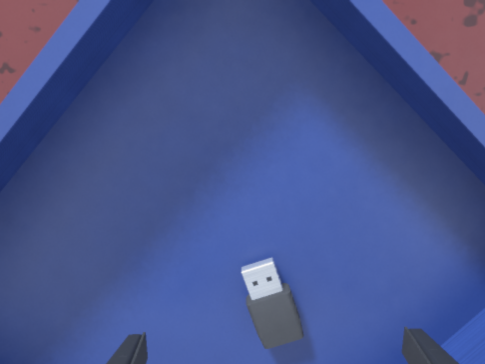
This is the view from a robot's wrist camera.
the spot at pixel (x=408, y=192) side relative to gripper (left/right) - right
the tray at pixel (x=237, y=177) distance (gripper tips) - 6 cm
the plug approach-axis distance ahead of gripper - 1 cm
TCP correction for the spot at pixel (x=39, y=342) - left: 9 cm, then down: 1 cm
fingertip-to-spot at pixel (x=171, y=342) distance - 5 cm
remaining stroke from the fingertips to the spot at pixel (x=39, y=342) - 2 cm
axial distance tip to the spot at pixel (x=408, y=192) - 2 cm
